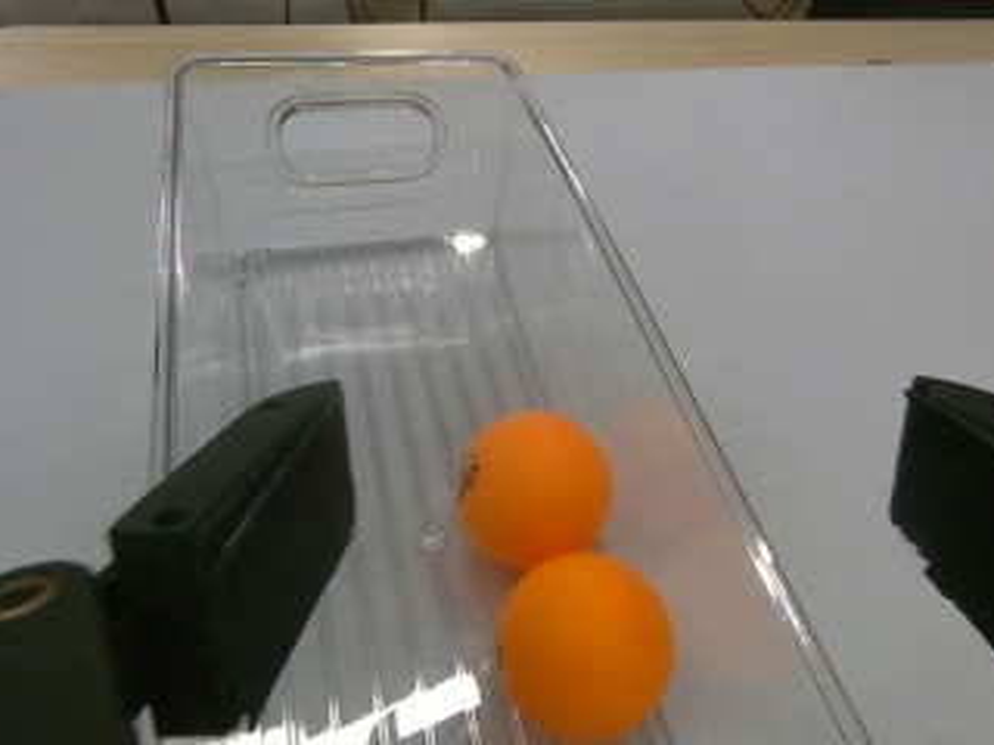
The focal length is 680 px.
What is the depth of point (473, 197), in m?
0.254
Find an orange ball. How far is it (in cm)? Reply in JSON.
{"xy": [585, 637], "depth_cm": 13.6}
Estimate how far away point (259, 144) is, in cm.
21.1
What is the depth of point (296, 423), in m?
0.081
